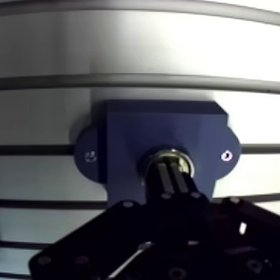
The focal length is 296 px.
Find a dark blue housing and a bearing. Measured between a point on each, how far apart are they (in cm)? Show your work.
Dark blue housing: pixel (163, 130), depth ≈ 17.6 cm
Bearing: pixel (188, 159), depth ≈ 17.8 cm
Gap in the image plane ≈ 2.3 cm
Depth gap = 17.8 − 17.6 = 0.2 cm
Total distance = √(gap in the image plane² + depth gap²) = √(2.3² + 0.2²) = 2.3 cm
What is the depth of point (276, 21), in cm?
16.9
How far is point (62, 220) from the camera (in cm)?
23.8
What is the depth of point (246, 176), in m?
0.223
